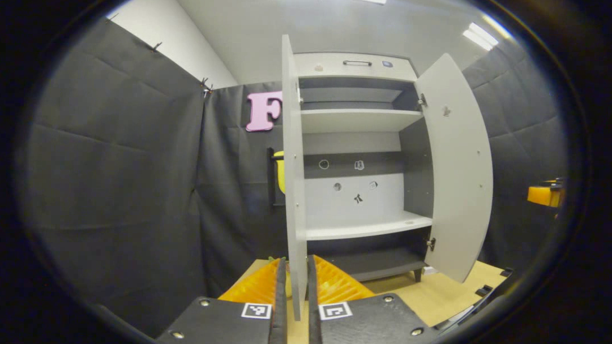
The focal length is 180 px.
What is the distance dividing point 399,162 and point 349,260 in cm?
59.8

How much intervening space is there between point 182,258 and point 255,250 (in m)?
0.483

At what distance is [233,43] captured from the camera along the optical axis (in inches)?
56.56

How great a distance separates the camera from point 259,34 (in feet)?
4.488

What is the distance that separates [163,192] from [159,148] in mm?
256

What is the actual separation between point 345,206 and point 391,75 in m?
0.674

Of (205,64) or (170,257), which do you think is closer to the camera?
(170,257)

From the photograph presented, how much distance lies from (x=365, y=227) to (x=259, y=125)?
925 millimetres

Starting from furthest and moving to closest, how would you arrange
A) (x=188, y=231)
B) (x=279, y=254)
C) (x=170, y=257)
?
(x=279, y=254)
(x=188, y=231)
(x=170, y=257)

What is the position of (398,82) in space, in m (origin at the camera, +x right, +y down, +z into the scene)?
(0.393, -0.414, 0.597)

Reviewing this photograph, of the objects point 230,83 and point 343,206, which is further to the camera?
point 230,83

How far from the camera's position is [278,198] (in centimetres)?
105.8

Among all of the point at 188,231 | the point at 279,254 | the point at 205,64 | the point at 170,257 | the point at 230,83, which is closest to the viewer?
the point at 170,257

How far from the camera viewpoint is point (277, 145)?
1.115m

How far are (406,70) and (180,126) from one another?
47.65 inches

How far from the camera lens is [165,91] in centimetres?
67.8

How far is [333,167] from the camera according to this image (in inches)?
32.98

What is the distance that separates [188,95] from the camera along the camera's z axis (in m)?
0.907

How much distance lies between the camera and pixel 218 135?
1071 mm

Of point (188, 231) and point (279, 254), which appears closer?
point (188, 231)

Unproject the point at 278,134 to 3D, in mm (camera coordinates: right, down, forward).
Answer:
(-175, -273, 1121)

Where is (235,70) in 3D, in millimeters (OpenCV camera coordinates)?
(-924, -1563, 1957)

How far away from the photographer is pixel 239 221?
1049 millimetres
